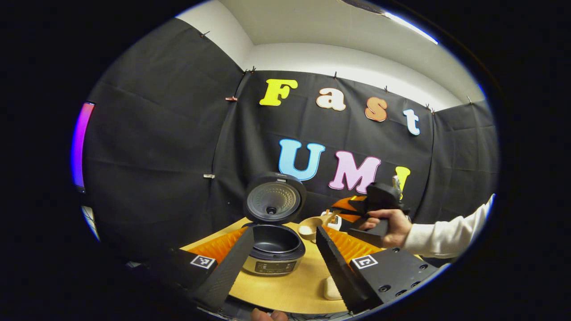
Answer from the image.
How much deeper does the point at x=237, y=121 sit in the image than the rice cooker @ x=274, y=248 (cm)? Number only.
65.8
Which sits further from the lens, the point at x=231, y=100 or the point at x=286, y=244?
point at x=231, y=100
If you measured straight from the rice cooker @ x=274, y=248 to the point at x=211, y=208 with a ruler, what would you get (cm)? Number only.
80.1
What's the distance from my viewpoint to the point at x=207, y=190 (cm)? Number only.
101.3
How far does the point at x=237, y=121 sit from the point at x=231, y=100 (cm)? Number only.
25.5
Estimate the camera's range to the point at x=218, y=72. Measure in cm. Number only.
85.9
